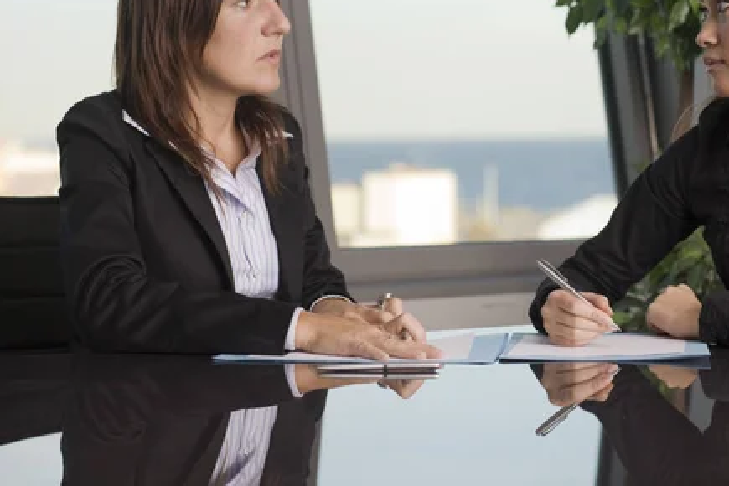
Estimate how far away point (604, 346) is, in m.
2.023
